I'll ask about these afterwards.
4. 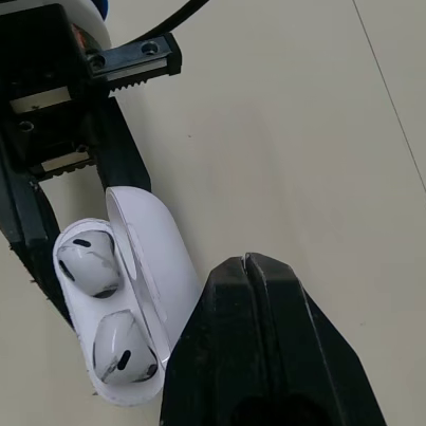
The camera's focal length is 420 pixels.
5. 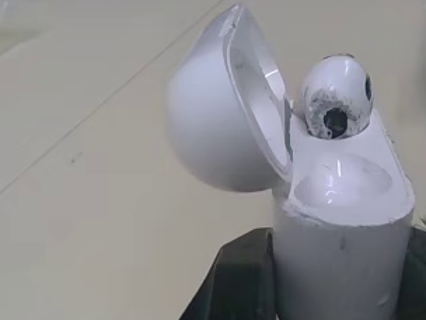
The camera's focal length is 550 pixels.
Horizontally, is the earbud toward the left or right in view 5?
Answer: right
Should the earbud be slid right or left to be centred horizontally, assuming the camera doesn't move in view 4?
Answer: right
